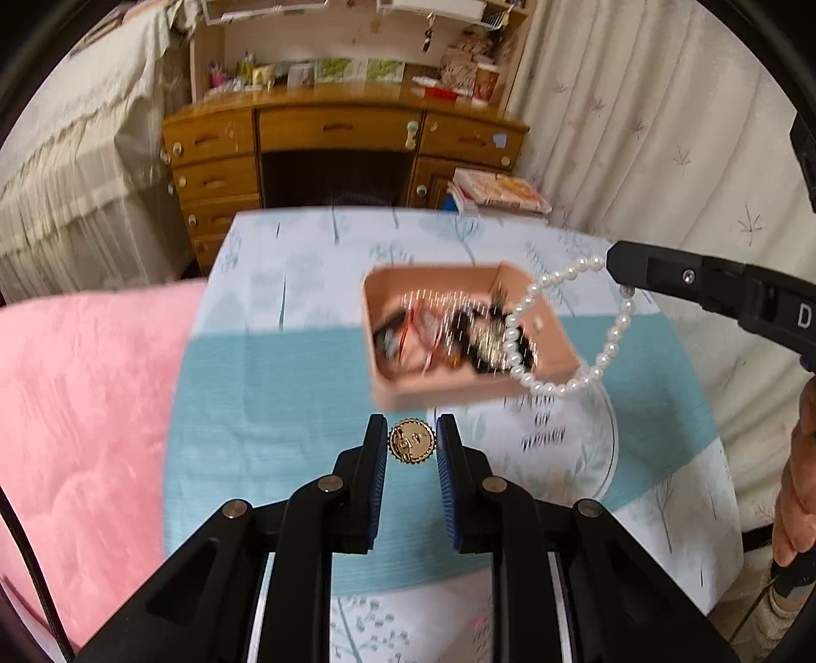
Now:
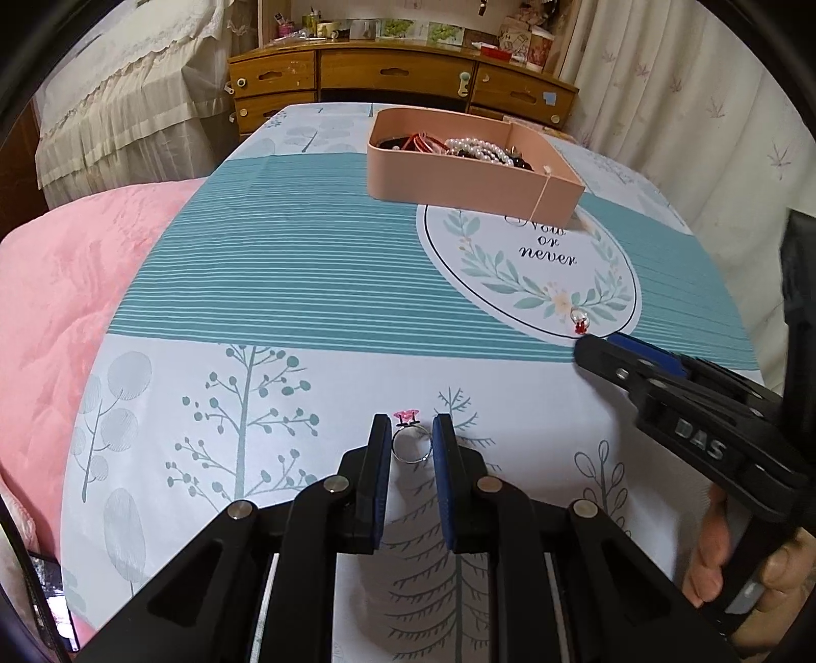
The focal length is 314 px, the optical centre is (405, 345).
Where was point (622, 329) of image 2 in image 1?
[603, 486]
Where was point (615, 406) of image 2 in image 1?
hidden
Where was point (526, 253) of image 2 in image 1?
[526, 445]
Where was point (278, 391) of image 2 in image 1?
[373, 625]
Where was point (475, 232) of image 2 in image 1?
[483, 436]
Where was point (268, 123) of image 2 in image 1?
[223, 253]
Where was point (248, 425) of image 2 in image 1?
[360, 648]
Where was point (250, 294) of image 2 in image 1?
hidden
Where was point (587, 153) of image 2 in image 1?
[557, 237]
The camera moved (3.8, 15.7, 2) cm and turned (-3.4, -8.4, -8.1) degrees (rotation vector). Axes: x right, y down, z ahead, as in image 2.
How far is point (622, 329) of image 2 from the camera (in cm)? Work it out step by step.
Same point in image 1: (603, 486)
Lens distortion: too large to triangulate
Depth ~ 18.9 cm
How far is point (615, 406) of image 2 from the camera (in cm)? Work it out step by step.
Same point in image 1: hidden, so can't triangulate
Depth ~ 15.7 cm
